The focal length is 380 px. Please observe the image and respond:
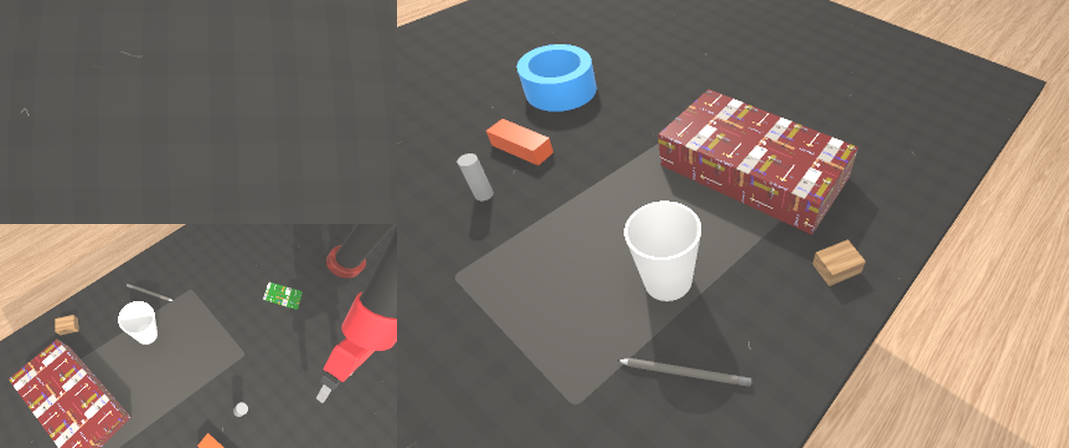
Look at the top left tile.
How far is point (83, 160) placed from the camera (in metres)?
0.202

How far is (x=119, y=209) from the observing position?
0.200 m

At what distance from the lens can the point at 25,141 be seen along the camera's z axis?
0.658 feet

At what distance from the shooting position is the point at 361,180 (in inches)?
8.57

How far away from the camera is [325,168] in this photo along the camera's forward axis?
0.216 m

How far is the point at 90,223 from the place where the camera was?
0.197 meters
